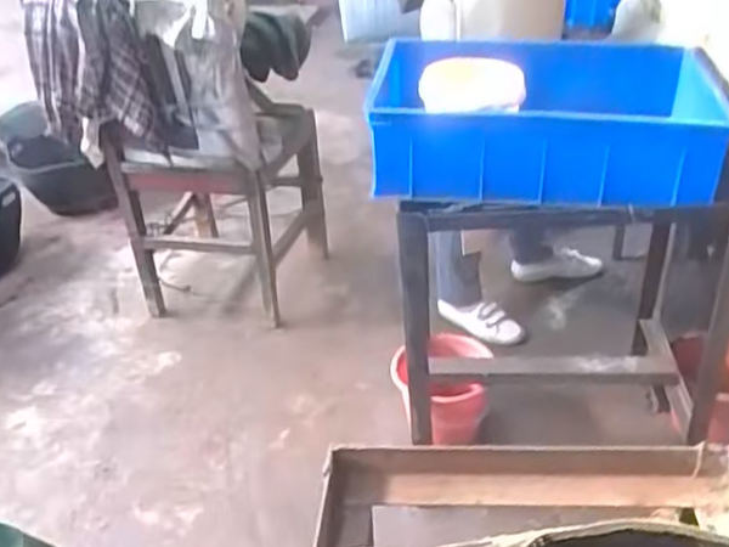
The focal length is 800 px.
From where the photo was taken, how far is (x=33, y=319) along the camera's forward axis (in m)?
2.443

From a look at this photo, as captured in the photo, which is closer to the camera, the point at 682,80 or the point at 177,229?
the point at 682,80

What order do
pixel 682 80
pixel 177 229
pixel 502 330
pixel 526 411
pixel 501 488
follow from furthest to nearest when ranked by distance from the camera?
pixel 177 229
pixel 502 330
pixel 526 411
pixel 682 80
pixel 501 488

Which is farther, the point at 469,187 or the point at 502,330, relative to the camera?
the point at 502,330

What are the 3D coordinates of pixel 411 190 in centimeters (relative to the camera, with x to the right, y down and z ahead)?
(7.2, -12.7, 122.1)

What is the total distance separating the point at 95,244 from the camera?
2.743 m

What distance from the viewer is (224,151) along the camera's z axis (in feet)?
5.943

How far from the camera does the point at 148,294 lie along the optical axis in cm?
226.5

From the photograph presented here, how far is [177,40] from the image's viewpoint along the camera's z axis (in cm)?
171.4

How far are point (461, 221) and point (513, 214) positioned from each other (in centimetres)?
8.0

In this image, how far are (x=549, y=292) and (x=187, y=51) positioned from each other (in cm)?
115.9

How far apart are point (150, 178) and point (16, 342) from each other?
2.620 feet

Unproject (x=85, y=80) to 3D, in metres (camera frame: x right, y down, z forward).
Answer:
(-0.589, -0.408, 1.733)

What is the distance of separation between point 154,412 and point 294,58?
0.897m

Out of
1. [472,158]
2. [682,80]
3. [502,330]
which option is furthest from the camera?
[502,330]

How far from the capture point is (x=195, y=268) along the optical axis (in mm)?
2587

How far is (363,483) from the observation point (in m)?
0.747

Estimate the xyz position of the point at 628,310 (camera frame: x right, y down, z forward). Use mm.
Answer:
(690, 97, 2061)

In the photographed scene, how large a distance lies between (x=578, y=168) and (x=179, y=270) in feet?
5.670

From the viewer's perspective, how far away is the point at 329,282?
95.72 inches

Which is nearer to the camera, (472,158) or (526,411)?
(472,158)

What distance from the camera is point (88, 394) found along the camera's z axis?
1.984 metres

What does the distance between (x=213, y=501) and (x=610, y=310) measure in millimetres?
1097
